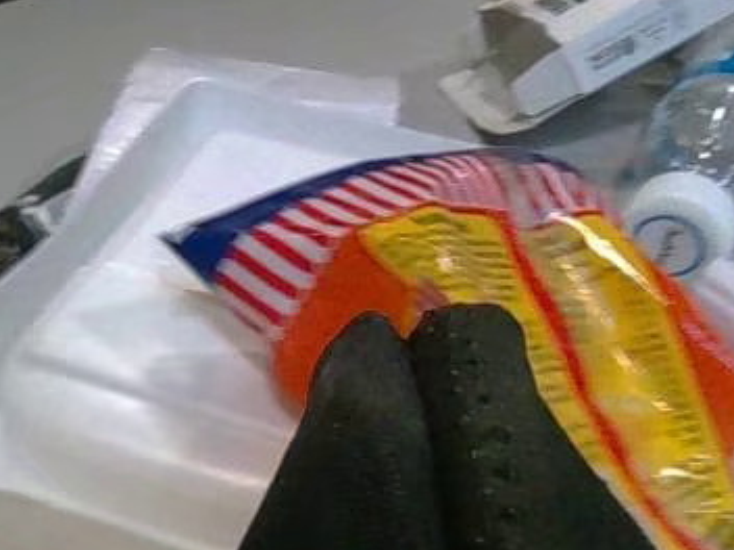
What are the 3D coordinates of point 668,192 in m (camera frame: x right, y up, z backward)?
(0.078, 0.022, -0.224)

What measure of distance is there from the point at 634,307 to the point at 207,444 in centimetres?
8.6

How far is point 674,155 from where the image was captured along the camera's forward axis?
0.27 m

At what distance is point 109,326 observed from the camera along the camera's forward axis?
14.6cm

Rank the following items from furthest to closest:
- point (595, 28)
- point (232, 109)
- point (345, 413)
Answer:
1. point (595, 28)
2. point (232, 109)
3. point (345, 413)

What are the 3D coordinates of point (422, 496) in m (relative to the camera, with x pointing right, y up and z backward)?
(0.004, -0.017, -0.065)

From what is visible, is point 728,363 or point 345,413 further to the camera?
point 728,363

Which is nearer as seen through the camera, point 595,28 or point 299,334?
point 299,334

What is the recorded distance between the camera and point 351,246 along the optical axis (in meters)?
0.14

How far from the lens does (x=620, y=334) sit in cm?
15.9

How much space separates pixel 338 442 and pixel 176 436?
0.07 m

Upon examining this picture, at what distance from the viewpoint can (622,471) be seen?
5.41 inches

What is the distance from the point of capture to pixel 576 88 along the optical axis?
0.989 feet

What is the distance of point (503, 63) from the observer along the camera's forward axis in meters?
0.35

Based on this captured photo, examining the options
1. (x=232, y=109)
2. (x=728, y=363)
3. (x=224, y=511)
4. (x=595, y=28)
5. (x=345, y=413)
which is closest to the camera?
(x=345, y=413)

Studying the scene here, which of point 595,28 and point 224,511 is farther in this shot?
point 595,28

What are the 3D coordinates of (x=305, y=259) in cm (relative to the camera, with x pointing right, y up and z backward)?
(-1.0, 0.3, -13.4)

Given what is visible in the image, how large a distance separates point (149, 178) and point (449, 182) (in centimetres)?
7.4

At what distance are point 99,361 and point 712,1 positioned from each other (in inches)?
10.07

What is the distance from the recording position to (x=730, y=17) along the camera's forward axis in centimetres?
30.0

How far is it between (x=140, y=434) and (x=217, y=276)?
0.03 meters

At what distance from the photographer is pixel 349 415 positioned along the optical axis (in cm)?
7.1

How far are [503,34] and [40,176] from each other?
19.5 centimetres
